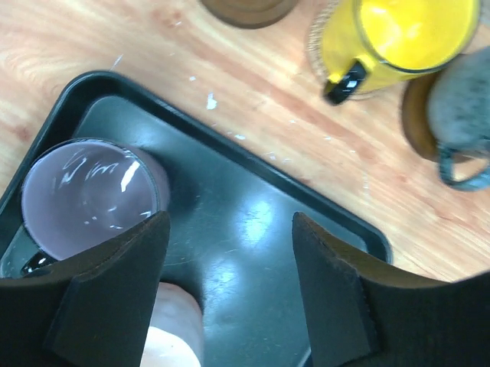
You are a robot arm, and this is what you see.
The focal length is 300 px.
**Question:** Gripper fingertips — closer to the grey cup at pixel (458, 108) or the purple cup at pixel (89, 189)?
**Answer:** The purple cup

**Question:** Side offset from my fingertips to the dark brown coaster at pixel (239, 13)? Measure in cm.
**Answer:** 0.3 cm right

**Question:** Tell me the gap between the fingertips and the black tray at pixel (233, 206). Measure in cm.
**Answer:** 14.2 cm

**Question:** What's the lateral misalignment of the yellow cup at pixel (366, 49) relative to the jaws? Measure in cm.
**Answer:** 9.1 cm right

**Question:** Say the depth of the dark brown coaster at pixel (239, 13). Measure in cm.
**Answer:** 26.7 cm

